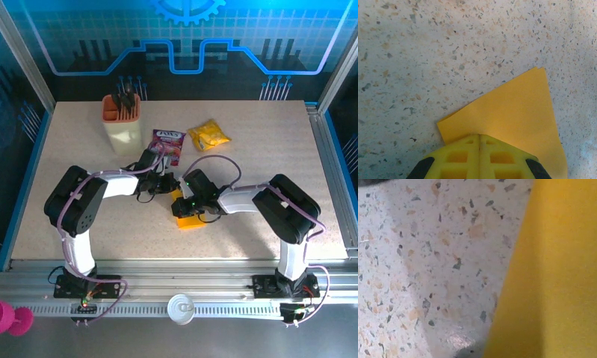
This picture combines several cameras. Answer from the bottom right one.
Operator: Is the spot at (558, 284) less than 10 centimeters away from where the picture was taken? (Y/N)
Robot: Y
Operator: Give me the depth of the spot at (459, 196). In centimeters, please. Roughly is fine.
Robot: 9
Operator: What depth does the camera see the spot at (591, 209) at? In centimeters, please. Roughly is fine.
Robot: 7
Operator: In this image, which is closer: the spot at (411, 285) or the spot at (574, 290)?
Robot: spot at (574, 290)
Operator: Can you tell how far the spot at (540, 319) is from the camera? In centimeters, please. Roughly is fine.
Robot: 8
